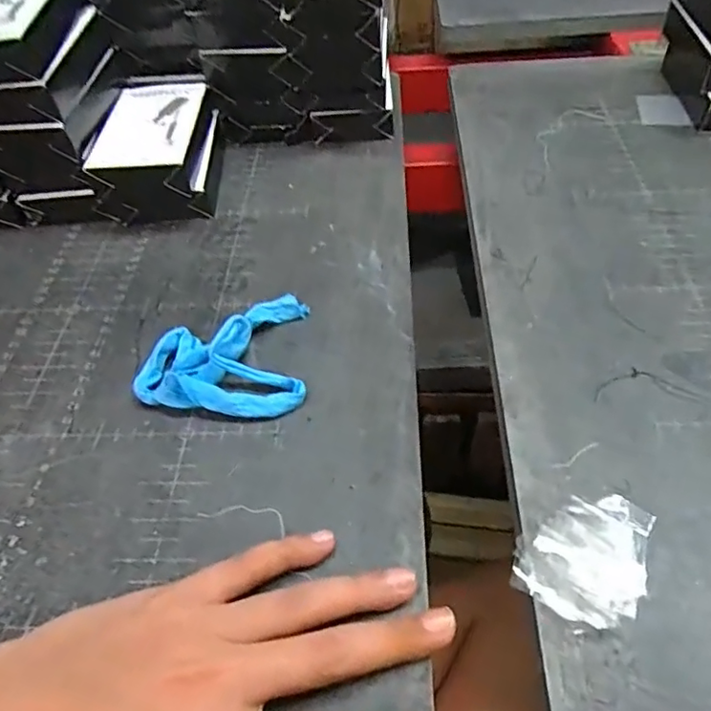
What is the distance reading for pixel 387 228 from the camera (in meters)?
0.419

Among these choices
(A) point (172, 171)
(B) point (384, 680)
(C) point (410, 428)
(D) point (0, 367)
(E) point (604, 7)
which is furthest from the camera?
(E) point (604, 7)

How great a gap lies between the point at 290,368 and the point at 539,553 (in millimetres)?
168

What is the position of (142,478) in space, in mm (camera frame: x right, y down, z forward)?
(-111, 64, 299)

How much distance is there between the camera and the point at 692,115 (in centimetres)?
46.6

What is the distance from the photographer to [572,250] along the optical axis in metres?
0.382

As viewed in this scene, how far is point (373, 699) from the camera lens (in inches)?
8.96

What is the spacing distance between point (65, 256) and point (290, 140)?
20.6cm

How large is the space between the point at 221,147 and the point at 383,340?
0.263 meters

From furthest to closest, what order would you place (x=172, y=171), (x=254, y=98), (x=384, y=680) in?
1. (x=254, y=98)
2. (x=172, y=171)
3. (x=384, y=680)

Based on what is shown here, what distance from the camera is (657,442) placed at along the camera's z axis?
29.0 cm

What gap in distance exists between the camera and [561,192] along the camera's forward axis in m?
0.425

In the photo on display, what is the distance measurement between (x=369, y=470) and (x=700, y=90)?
0.406 m

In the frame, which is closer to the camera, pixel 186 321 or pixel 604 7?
pixel 186 321

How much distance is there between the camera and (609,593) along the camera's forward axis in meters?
0.240

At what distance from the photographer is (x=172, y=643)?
0.723 feet

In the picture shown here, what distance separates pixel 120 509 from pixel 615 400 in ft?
0.859

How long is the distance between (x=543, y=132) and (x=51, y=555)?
459 millimetres

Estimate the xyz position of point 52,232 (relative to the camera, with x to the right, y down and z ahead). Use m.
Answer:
(-0.237, -0.096, 0.449)

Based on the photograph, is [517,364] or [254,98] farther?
[254,98]

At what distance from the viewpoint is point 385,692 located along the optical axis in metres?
0.228

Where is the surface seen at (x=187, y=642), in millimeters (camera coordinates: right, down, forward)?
(-64, 110, 221)
